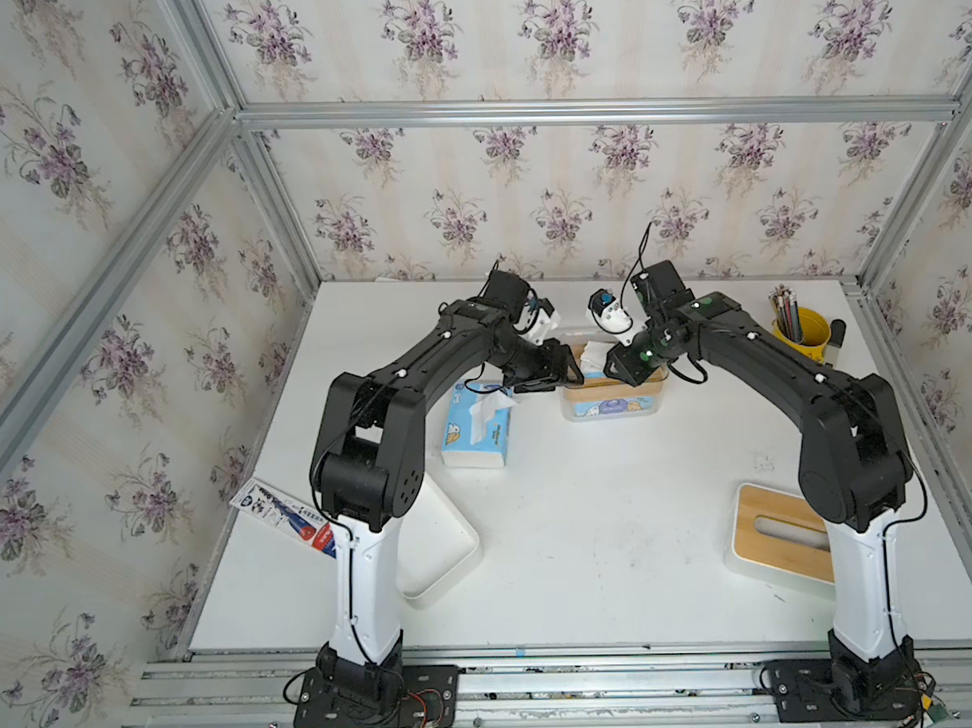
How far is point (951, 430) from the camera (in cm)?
103.6
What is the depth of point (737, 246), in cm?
122.1
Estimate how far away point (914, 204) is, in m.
1.10
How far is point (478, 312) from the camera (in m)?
0.74
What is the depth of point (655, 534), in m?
0.89
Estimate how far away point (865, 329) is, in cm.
118.0
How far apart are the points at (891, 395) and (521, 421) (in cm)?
62.1
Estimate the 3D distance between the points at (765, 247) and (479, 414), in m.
0.70
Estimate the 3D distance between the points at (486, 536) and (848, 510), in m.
0.54
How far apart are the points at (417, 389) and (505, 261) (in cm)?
70.0
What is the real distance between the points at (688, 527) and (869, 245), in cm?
73.1
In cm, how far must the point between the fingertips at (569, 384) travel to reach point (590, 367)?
5.8
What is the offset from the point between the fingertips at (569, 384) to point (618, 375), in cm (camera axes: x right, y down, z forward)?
7.7, -1.7, -4.1
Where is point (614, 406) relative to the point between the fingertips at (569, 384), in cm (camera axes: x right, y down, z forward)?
7.6, 4.1, 3.1
